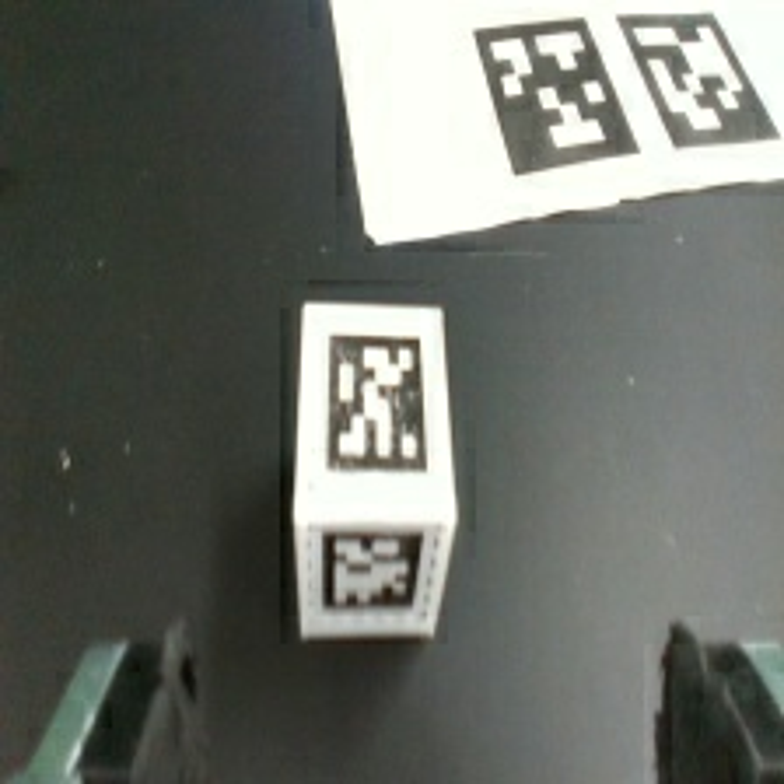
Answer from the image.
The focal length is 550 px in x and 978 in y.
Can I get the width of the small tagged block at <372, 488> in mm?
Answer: Approximately 30 mm.
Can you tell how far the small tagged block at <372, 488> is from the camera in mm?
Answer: Estimated at 105 mm.
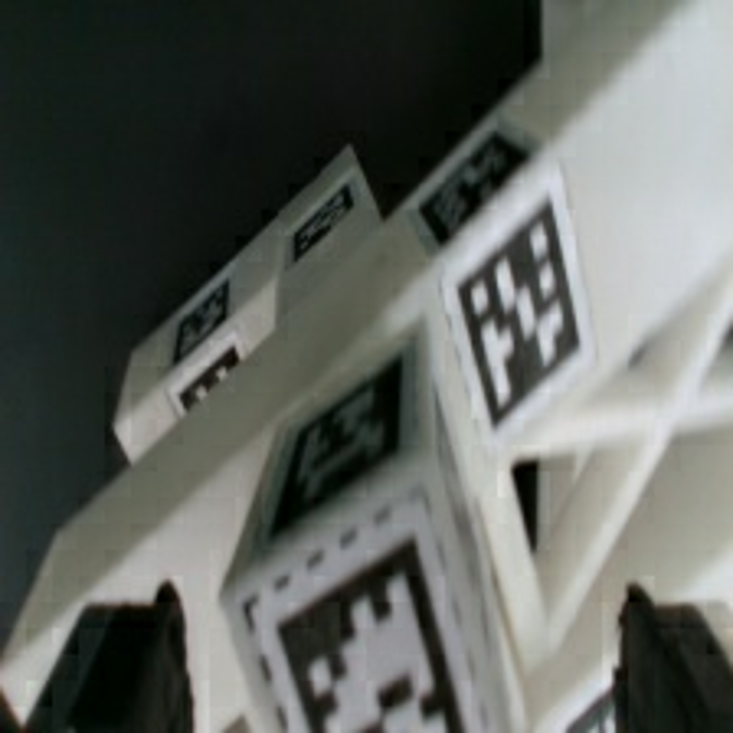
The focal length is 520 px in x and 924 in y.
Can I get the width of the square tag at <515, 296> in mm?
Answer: Approximately 27 mm.
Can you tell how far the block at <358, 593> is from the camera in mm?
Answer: Estimated at 67 mm.
